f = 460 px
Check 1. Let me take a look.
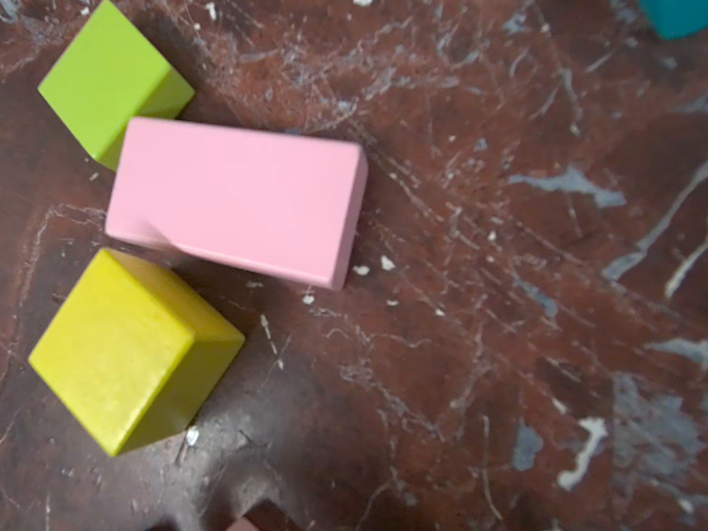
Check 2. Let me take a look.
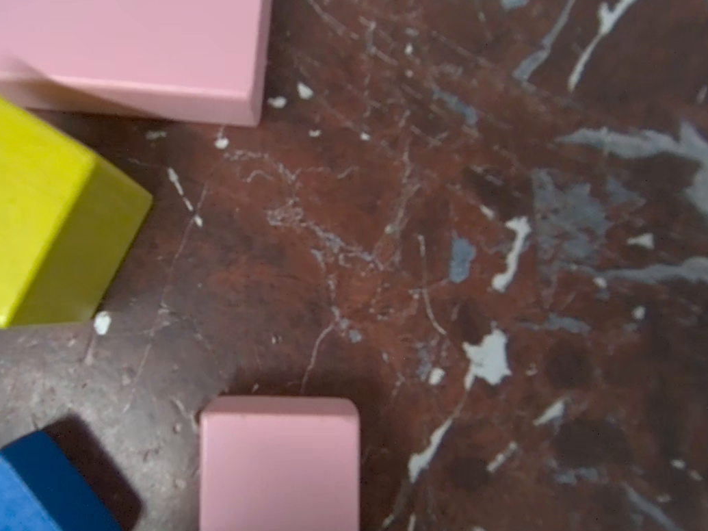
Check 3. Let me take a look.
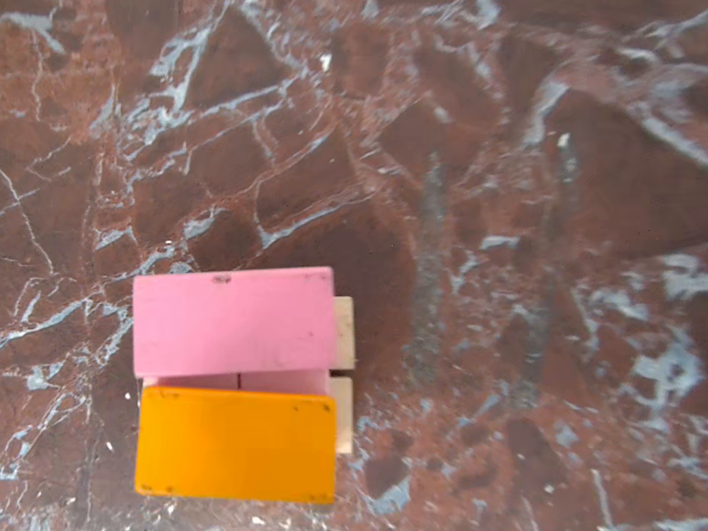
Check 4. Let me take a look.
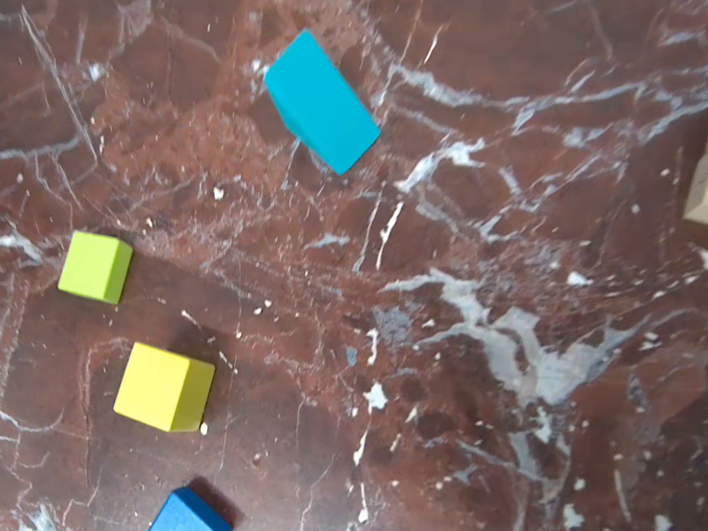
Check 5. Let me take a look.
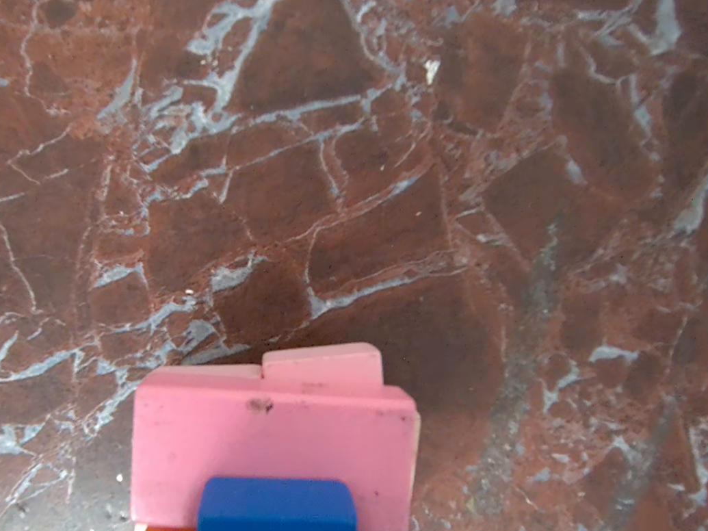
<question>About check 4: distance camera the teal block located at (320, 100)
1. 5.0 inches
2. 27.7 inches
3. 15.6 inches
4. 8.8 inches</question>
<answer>4</answer>
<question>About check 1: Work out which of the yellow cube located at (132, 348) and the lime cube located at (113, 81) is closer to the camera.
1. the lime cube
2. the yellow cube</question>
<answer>2</answer>
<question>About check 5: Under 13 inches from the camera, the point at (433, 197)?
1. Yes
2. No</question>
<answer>1</answer>
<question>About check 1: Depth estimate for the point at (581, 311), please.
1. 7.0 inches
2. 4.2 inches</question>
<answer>2</answer>
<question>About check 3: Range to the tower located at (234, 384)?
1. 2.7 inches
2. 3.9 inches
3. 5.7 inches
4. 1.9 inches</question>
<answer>3</answer>
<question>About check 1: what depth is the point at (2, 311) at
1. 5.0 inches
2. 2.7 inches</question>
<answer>1</answer>
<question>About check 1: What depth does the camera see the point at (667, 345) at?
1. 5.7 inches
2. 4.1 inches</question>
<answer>2</answer>
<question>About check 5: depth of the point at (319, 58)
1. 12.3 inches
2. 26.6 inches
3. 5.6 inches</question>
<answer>3</answer>
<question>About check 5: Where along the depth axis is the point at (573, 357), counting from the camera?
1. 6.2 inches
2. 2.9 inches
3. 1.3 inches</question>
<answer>1</answer>
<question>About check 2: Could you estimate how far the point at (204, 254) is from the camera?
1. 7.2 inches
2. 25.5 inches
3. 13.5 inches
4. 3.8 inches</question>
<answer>4</answer>
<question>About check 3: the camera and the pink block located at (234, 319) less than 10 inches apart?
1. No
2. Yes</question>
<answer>2</answer>
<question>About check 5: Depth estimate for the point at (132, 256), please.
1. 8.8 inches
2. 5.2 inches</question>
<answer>2</answer>
